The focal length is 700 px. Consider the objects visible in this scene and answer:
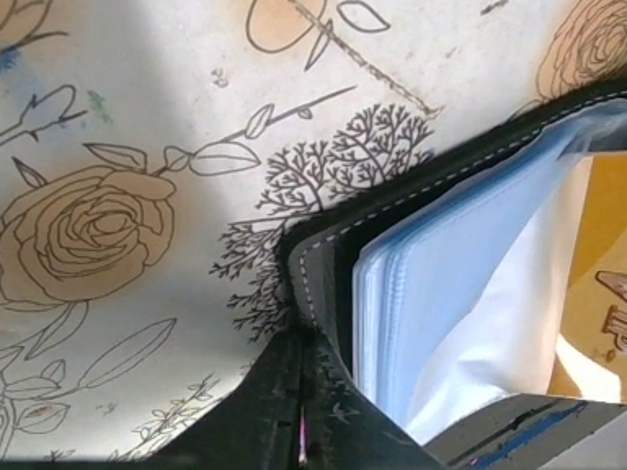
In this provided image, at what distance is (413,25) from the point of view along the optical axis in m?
0.107

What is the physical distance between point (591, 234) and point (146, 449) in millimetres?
113

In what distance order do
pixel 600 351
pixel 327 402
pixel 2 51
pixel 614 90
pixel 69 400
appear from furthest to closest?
pixel 600 351 → pixel 614 90 → pixel 69 400 → pixel 327 402 → pixel 2 51

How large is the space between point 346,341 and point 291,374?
40 mm

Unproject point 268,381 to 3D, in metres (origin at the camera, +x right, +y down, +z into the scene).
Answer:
(-0.007, 0.023, 0.109)

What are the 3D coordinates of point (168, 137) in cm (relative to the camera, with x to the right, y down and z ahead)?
(-2.0, -1.3, 9.8)

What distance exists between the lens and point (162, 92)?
92mm

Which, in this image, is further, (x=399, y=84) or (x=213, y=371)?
(x=213, y=371)

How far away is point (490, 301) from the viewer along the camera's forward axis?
166 mm

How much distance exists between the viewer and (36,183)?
91 millimetres

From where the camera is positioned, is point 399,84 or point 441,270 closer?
point 399,84

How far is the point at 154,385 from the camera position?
0.441 feet

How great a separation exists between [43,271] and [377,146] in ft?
0.191

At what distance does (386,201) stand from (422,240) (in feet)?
0.036

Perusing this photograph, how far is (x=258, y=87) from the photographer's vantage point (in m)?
0.100

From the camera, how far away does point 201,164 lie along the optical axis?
10.4cm

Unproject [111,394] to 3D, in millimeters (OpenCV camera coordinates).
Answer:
(-38, 30, 130)

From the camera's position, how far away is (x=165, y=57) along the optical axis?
0.292ft

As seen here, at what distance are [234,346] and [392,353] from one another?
35mm

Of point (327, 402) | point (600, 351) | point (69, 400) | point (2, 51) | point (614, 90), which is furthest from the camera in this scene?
point (600, 351)

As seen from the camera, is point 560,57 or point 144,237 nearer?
point 144,237

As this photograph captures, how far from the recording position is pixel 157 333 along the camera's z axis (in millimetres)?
125

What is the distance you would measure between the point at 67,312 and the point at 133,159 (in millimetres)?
29
